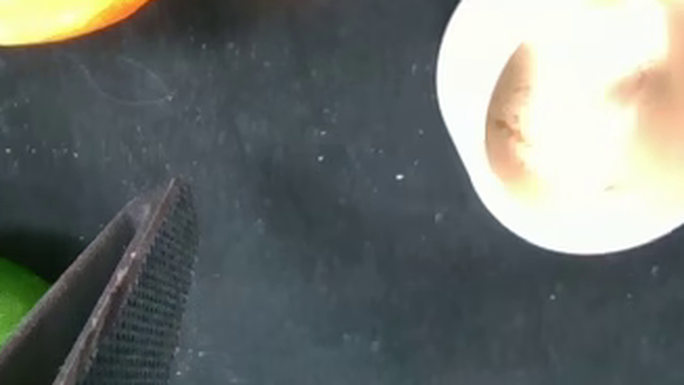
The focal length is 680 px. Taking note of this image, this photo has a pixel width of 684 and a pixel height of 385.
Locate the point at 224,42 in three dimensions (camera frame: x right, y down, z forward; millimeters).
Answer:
(-24, -31, 142)

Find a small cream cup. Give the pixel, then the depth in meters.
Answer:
[603,88], 0.136 meters

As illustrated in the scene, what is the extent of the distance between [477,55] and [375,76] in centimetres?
3.8

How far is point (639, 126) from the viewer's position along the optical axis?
0.441ft

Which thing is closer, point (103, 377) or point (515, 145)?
point (103, 377)

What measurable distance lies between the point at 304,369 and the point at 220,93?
0.255 ft

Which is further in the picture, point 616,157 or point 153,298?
point 616,157

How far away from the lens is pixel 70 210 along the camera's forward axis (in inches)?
6.22

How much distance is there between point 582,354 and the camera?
0.18m

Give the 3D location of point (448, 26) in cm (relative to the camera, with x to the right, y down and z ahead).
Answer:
(2.3, -3.5, 14.3)

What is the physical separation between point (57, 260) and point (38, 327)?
8.6cm

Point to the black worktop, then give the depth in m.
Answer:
[342,321], 0.174 m

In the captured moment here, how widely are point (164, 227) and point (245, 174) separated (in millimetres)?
50

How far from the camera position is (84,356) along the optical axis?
8.0 cm

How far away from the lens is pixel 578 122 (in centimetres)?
14.0

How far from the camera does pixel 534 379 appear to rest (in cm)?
18.8

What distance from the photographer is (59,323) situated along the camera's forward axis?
8.7cm

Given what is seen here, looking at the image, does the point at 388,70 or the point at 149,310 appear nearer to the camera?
the point at 149,310

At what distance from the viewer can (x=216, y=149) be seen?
152mm
